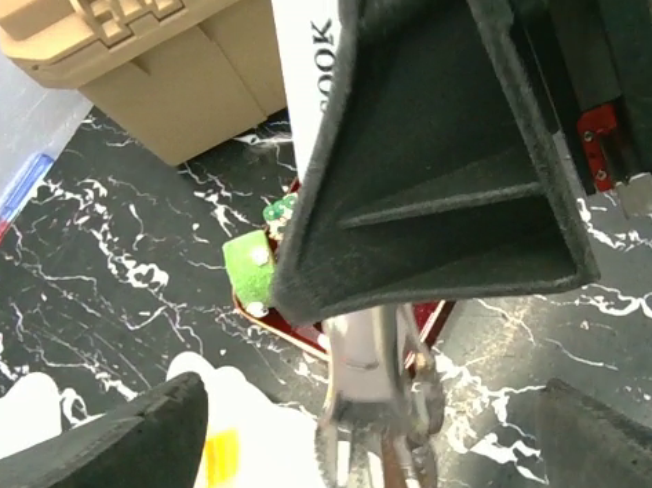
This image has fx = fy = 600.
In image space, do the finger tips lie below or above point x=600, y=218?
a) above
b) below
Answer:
b
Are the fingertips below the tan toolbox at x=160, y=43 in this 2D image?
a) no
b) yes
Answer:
b
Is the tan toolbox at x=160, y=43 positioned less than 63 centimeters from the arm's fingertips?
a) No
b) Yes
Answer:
b
